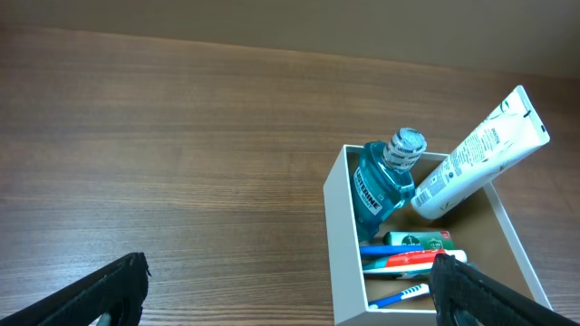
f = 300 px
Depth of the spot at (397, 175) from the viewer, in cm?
~29.4 cm
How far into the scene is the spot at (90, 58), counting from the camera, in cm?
~52.1 cm
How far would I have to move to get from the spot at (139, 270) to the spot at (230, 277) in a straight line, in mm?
~275 mm
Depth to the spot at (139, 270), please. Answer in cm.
~9.0 cm
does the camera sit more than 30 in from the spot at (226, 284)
no
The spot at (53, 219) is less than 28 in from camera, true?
yes
